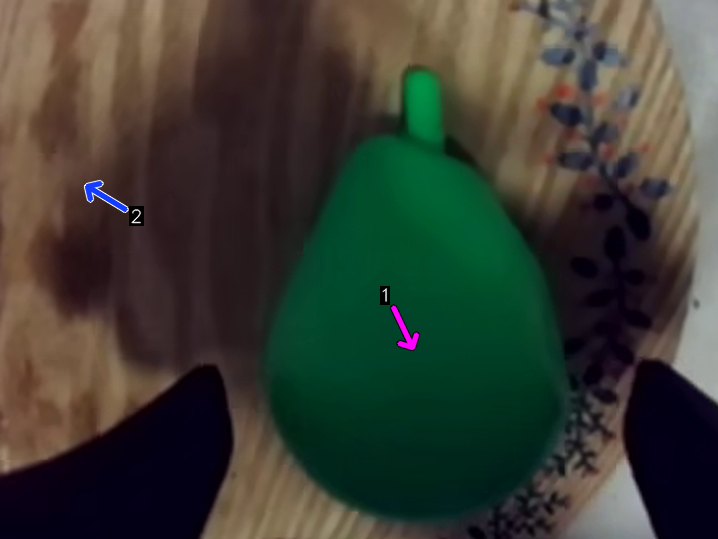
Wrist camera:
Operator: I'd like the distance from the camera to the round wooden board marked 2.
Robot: Its depth is about 14.2cm.
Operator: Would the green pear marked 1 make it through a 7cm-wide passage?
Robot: yes
